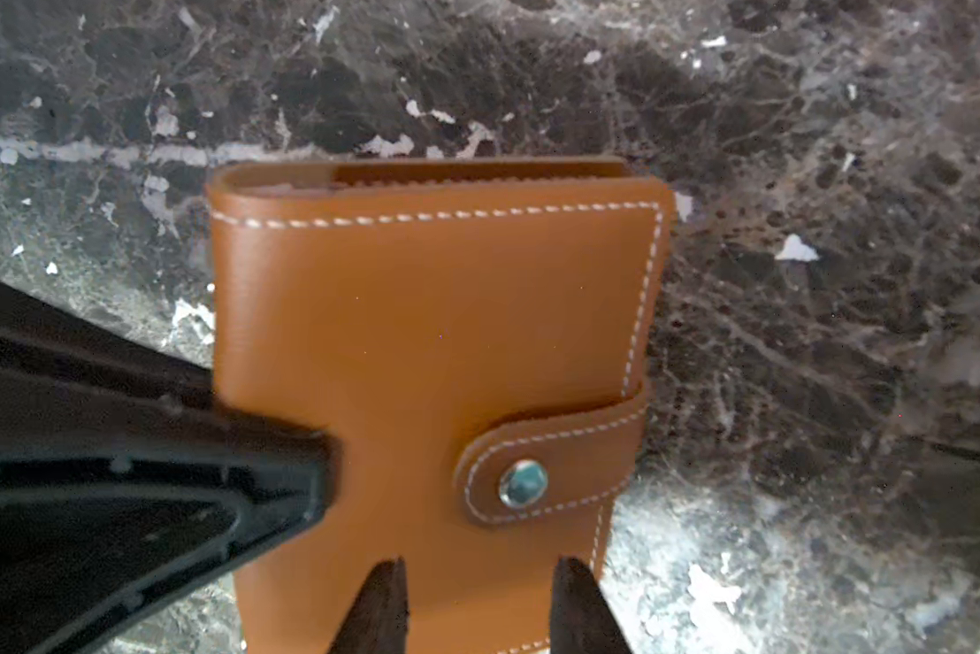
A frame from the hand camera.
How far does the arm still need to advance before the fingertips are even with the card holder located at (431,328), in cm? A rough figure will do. 2 cm from the fingertips.
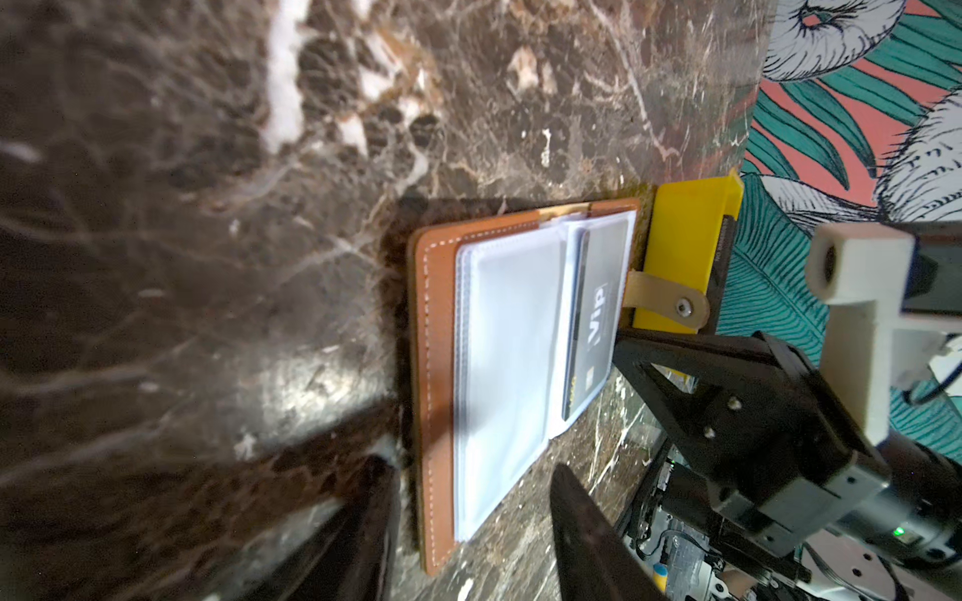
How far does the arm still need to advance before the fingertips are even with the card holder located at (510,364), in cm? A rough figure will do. 3 cm from the fingertips.
